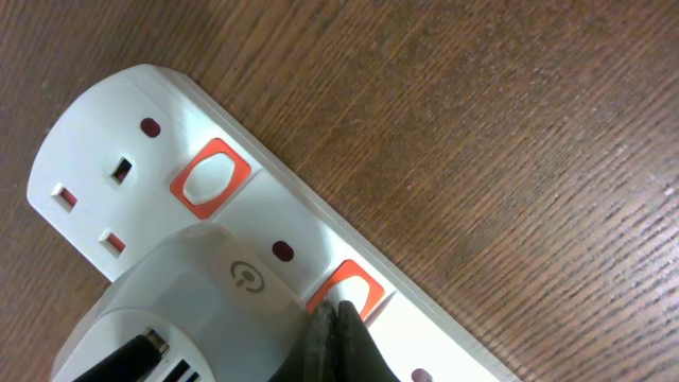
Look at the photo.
> Could you estimate how far the surface at (382,267) is from the camera?
About 10.7 cm.
> Could you estimate how far the surface at (327,66) is from the camera?
About 11.6 cm.
> Could you estimate how far the surface at (354,46) is from the camera?
About 11.3 cm.
> Could you estimate how far the surface at (137,324) is from the camera?
About 7.3 cm.
> Could you estimate how far the surface at (341,141) is from the camera?
About 11.9 cm.
> Could you estimate how far the surface at (220,17) is from the camera?
About 12.0 cm.
> Estimate how far from the lens the surface at (125,129) is.
About 10.5 cm.
